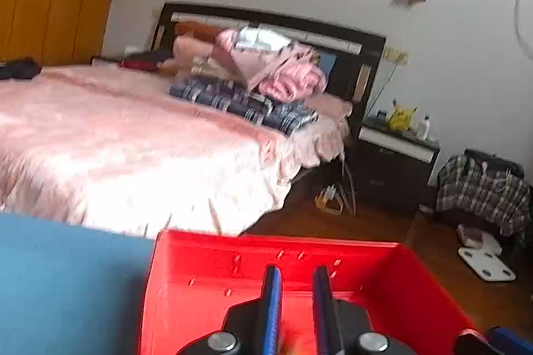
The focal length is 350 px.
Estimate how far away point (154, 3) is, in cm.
264.5
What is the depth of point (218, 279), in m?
0.32
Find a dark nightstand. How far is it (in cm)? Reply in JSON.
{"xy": [389, 163], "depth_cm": 195.4}
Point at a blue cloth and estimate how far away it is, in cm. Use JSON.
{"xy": [34, 302], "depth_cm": 22.9}
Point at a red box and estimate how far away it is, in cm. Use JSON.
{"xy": [199, 275], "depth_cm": 31.0}
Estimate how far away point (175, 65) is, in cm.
209.3
